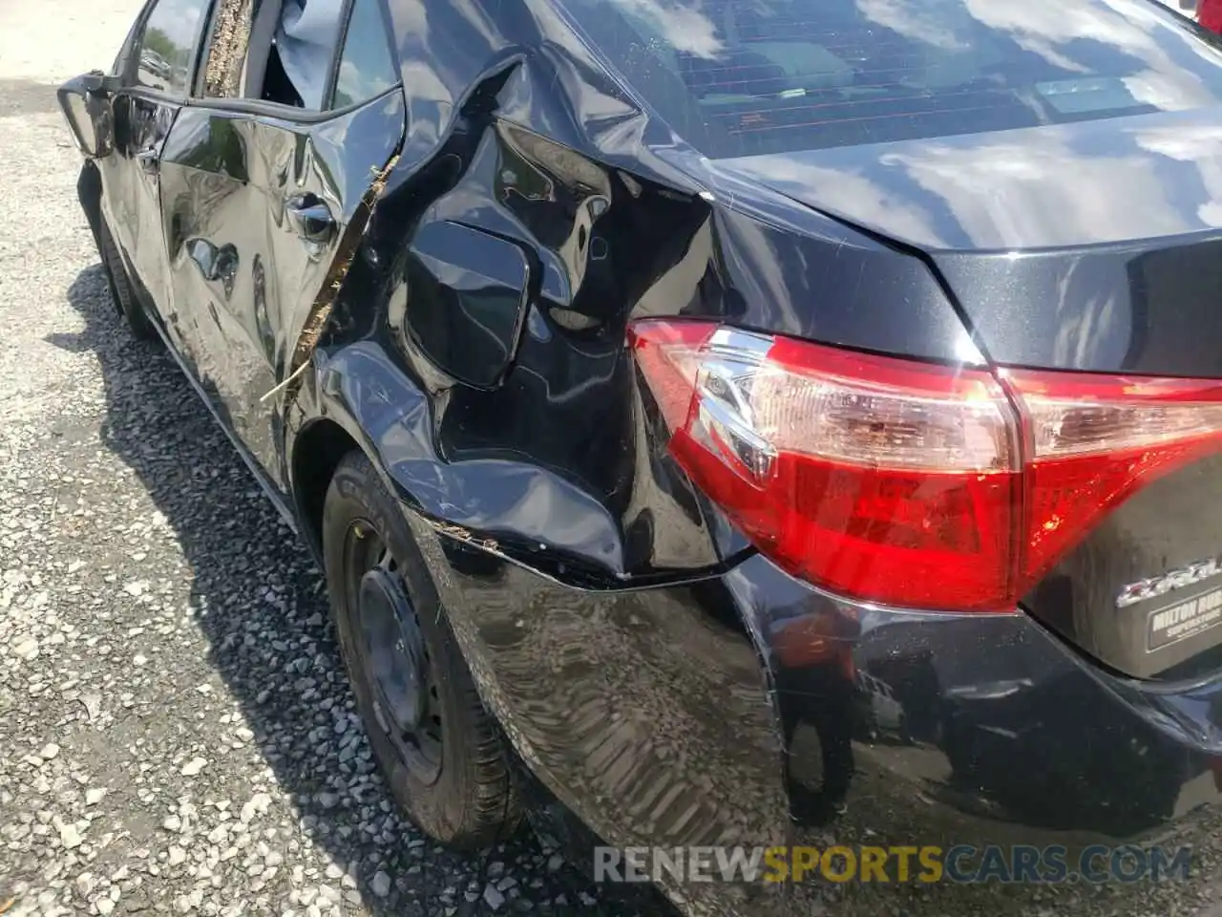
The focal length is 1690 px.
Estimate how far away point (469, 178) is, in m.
2.06
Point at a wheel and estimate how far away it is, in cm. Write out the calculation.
Location: (410, 669)
Opposite edges: (337, 471), (476, 848)
Apparent span = sqrt((476 - 337)^2 + (848 - 471)^2) = 402 px
Physical span: about 55.6 cm
Distance = focal length * physical span / apparent span = 1690 * 55.6 / 402 = 233.7 cm
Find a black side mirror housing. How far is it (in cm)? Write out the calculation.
Location: (91, 112)
Opposite edges: (87, 74), (94, 158)
Apparent span = sqrt((94 - 87)^2 + (158 - 74)^2) = 84 px
Physical span: about 18.5 cm
Distance = focal length * physical span / apparent span = 1690 * 18.5 / 84 = 372.2 cm
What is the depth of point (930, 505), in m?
1.68
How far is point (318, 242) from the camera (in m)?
2.32
